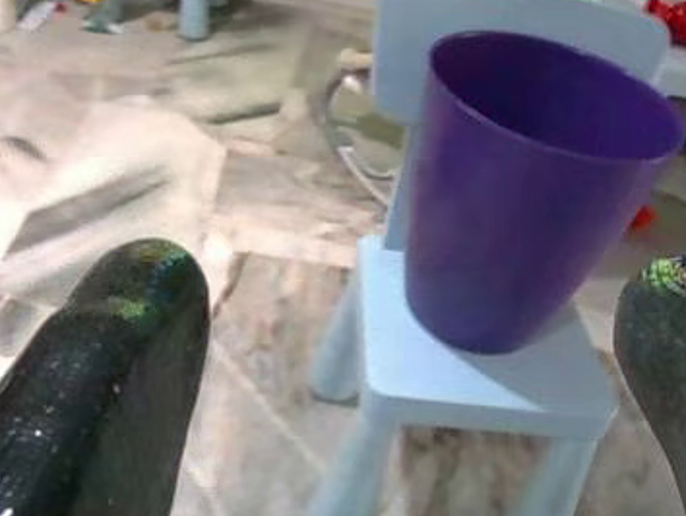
the spot at pixel (x=683, y=456) depth from viewpoint (m): 0.089
camera-nearest of the spot at pixel (x=177, y=255) and the spot at pixel (x=473, y=336): spot at pixel (x=177, y=255)
depth of the bin seen at (x=530, y=191) (m): 0.792
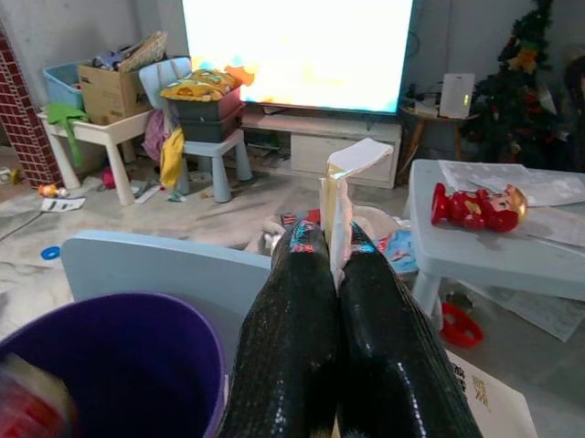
the spot at pixel (x=558, y=215) depth from viewpoint (m): 0.865
camera-nearest of the spot at pixel (x=345, y=292) and the spot at pixel (x=339, y=176): spot at pixel (x=345, y=292)
depth of the spot at pixel (x=366, y=247) (m): 0.074
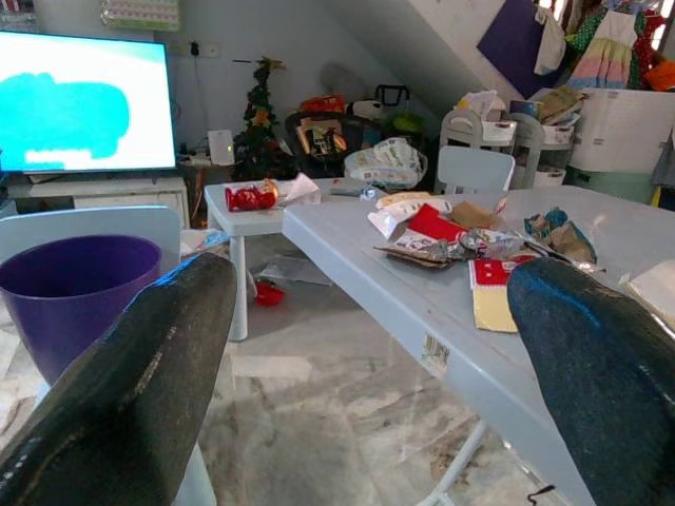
the spot at pixel (x=359, y=295) depth from viewpoint (m): 0.501
camera-nearest of the wrappers seen at (x=464, y=237) and the spot at pixel (x=416, y=214): wrappers seen at (x=464, y=237)
depth of the spot at pixel (x=220, y=460) (m): 1.094
